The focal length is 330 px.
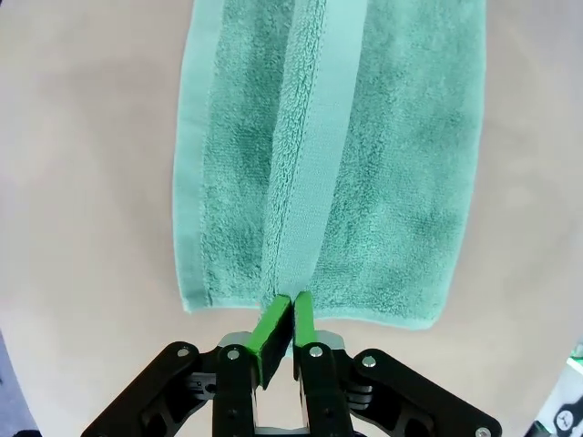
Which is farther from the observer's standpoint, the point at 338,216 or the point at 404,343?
the point at 404,343

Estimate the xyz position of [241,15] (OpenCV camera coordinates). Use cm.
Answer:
(-2.7, -11.7, 15.8)

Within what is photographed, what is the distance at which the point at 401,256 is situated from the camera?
0.664 ft

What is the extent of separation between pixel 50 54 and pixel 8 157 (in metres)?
0.07

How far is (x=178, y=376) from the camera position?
3.71 inches

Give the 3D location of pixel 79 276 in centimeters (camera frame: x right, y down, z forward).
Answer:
(-14.2, 3.5, 18.9)

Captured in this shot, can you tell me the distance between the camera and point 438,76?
0.17m

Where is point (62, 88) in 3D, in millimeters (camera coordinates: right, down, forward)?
(-141, -84, 158)

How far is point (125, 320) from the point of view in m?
0.20

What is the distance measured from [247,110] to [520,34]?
0.692 feet

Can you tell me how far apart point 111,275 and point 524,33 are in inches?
13.47

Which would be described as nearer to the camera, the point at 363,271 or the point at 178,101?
the point at 178,101

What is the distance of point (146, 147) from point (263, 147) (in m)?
0.07

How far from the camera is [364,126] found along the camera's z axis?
0.18 meters

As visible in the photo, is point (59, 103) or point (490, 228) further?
point (490, 228)

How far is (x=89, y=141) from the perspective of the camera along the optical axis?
169 millimetres

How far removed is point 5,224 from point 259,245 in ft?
0.62

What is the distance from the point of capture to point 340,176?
18.4cm

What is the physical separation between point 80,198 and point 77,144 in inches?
1.32

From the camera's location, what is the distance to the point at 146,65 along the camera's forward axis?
162mm

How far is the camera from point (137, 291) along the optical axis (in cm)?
19.5
